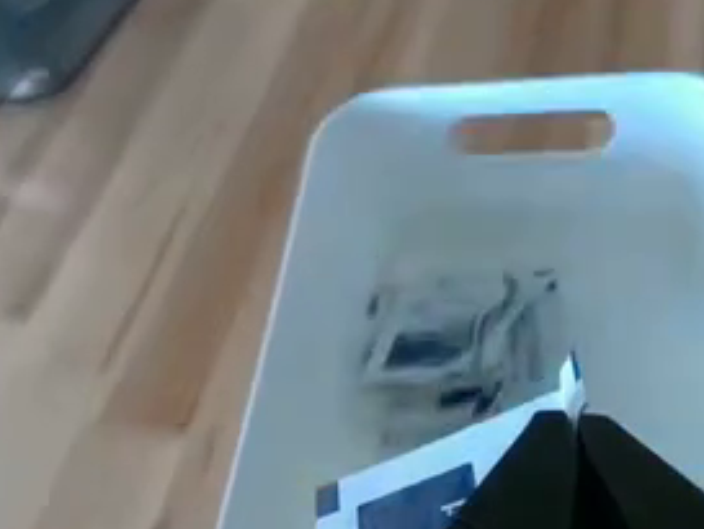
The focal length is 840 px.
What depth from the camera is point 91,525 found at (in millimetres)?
307

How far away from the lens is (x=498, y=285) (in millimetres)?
314

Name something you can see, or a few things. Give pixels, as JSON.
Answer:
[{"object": "white square packet", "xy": [426, 522]}]

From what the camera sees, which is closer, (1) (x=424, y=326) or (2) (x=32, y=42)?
(1) (x=424, y=326)

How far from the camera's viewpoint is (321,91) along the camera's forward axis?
0.43 meters

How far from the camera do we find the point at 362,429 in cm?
29.4

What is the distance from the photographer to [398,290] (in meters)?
0.33

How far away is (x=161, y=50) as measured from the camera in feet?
1.58

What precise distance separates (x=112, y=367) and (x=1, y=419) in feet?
0.15

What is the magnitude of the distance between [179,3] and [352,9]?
0.344 feet

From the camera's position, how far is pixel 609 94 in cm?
26.7

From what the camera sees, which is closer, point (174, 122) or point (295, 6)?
point (174, 122)

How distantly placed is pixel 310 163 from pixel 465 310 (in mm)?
79

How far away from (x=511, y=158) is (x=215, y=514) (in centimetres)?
16.2

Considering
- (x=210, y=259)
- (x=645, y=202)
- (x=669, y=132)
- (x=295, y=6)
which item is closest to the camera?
(x=669, y=132)

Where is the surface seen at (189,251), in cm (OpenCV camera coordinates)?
(-6.8, -0.5, 38.0)

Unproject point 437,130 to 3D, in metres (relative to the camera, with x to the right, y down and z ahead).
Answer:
(0.030, -0.046, 0.291)

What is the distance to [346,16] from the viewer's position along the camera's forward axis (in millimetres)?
460
